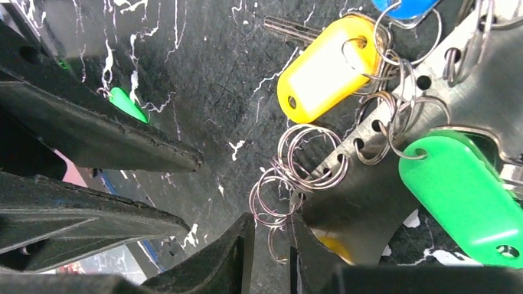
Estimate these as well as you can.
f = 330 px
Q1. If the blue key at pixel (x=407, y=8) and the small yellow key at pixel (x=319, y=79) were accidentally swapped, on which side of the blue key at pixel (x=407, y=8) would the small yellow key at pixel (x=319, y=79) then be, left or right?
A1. Right.

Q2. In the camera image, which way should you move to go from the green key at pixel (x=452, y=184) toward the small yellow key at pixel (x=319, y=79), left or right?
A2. Left.

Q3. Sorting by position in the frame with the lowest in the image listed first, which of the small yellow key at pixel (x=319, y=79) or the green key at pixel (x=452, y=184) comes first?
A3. The green key.

